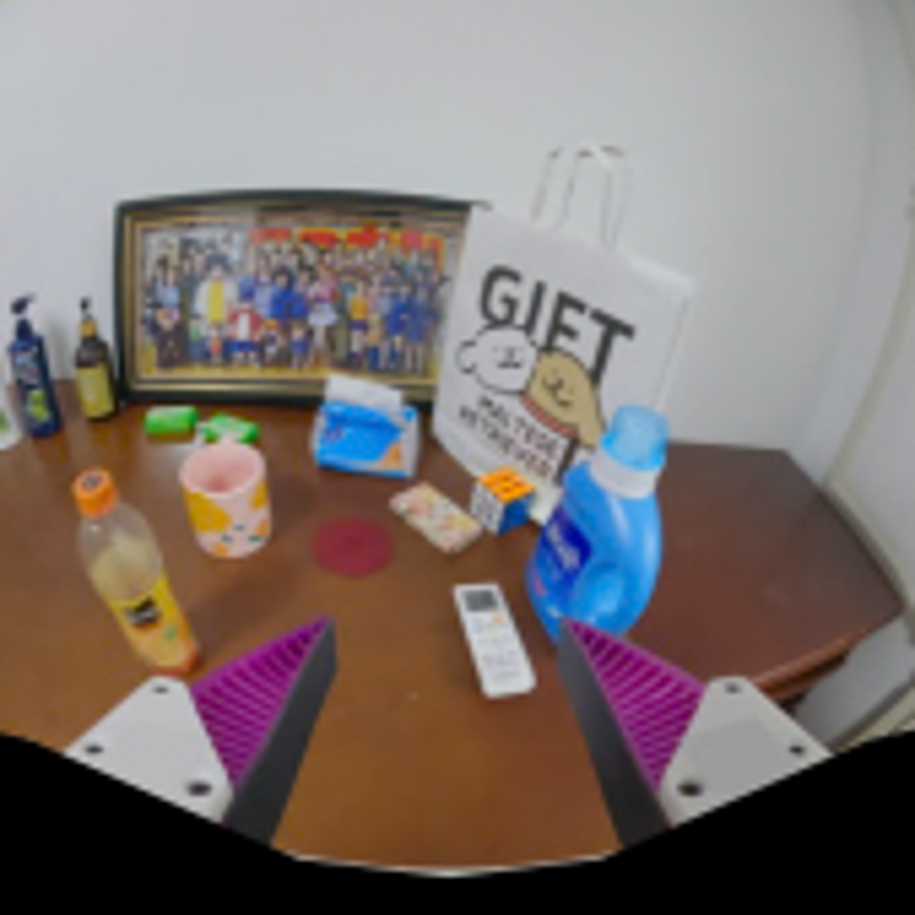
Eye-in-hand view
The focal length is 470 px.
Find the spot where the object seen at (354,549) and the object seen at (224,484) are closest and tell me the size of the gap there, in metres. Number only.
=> 0.052
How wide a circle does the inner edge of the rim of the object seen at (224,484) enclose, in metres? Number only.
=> 0.088
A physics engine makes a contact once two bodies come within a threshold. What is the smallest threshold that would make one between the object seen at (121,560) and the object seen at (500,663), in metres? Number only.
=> 0.253
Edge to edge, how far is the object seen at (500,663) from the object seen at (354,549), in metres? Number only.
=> 0.090
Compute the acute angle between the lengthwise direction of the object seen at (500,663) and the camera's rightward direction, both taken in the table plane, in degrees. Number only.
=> 74
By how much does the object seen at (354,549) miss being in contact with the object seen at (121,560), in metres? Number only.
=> 0.175
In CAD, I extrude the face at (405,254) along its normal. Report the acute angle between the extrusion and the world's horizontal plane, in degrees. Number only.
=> 13
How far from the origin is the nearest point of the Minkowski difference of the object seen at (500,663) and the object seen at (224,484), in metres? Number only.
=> 0.212
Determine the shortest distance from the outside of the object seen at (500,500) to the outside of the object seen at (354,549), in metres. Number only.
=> 0.112
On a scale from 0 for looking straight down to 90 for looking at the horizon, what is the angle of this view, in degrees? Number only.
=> 56
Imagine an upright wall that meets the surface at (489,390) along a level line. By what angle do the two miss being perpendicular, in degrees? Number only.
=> 88
